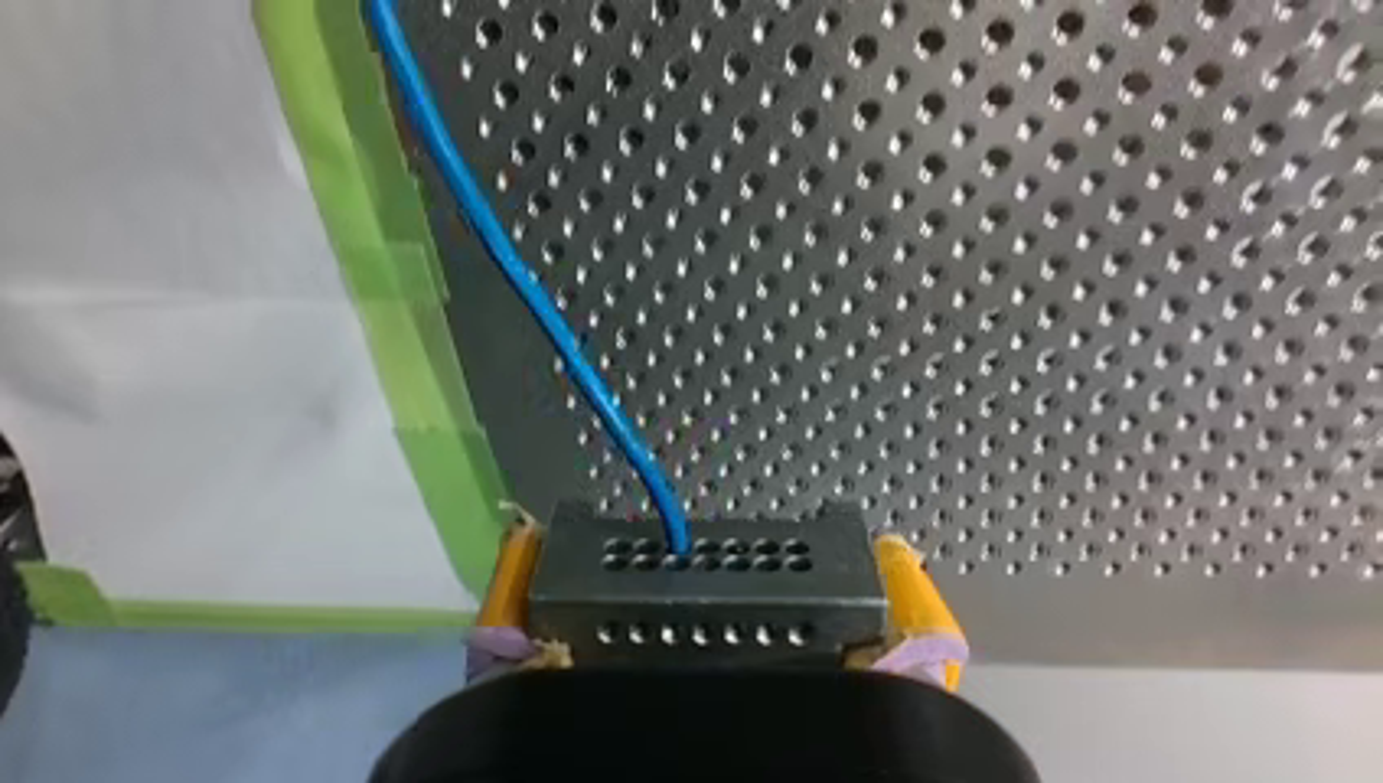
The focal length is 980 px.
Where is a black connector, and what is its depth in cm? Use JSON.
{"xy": [702, 579], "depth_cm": 11.6}
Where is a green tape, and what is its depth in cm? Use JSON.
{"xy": [386, 308], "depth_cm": 40.4}
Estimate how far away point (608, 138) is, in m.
0.34
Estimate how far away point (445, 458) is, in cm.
45.3
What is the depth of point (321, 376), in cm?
43.8
